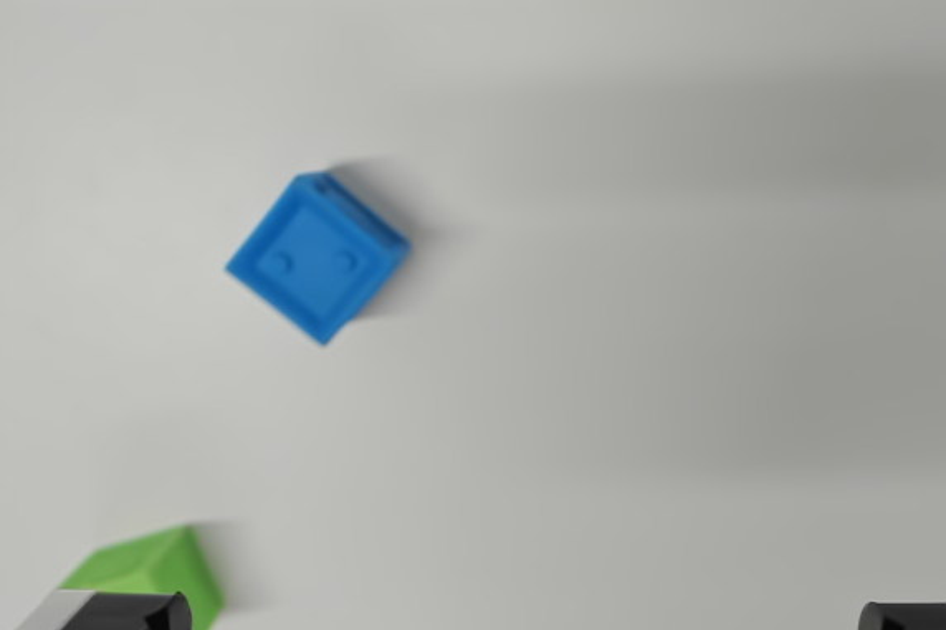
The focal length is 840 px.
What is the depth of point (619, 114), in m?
0.400
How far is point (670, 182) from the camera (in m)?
0.408
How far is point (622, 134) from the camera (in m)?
0.402
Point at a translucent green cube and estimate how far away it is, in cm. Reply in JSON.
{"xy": [159, 563], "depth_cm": 41.7}
